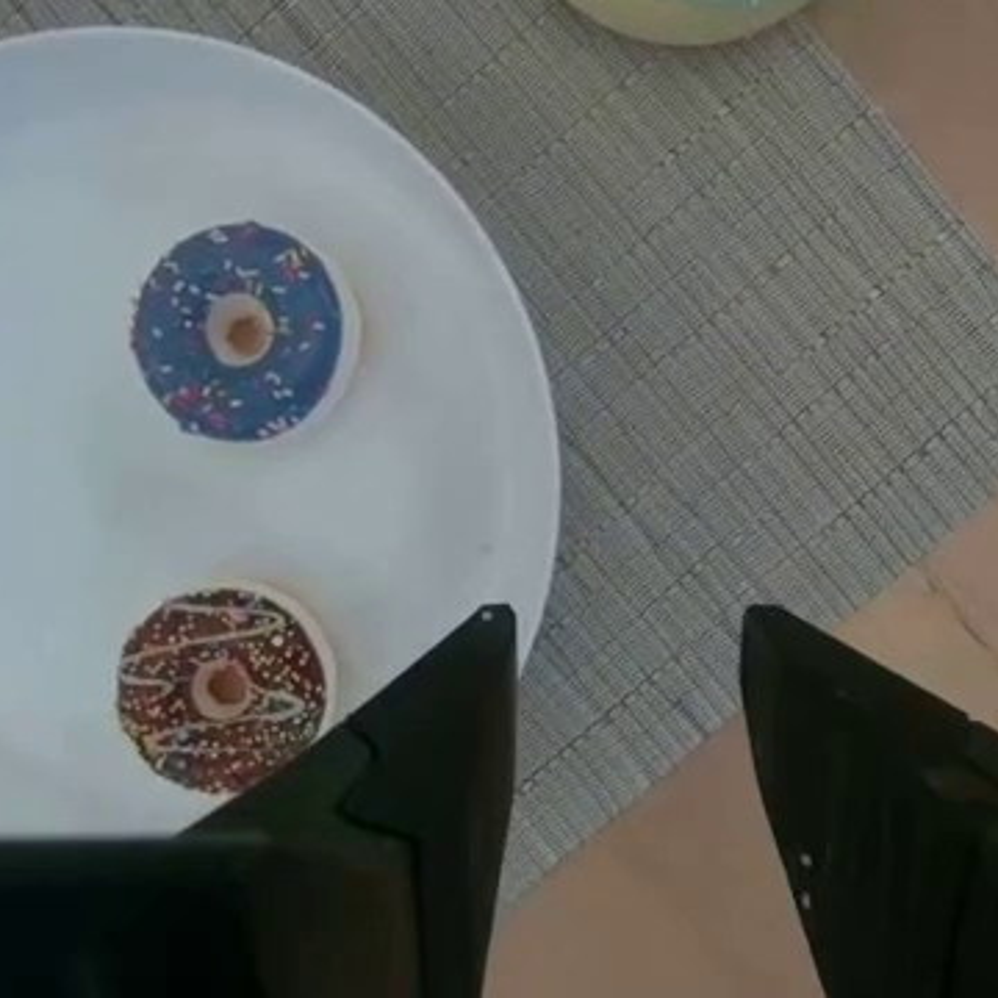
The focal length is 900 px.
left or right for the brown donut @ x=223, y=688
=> Left.
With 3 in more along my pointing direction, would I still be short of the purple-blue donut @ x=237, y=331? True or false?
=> True
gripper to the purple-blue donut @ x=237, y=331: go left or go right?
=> For the purple-blue donut @ x=237, y=331, it's left.
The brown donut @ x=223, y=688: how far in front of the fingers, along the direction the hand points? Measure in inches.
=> Close to 2.9 in.
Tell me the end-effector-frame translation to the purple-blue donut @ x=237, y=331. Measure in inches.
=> It's 3.2 in left, 0.9 in up and 3.8 in forward.
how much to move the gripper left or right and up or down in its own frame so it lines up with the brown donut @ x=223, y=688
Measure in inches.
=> The in-plane displacement from the gripper axis to the brown donut @ x=223, y=688 amounts to 3.3 in left and 2.0 in down.
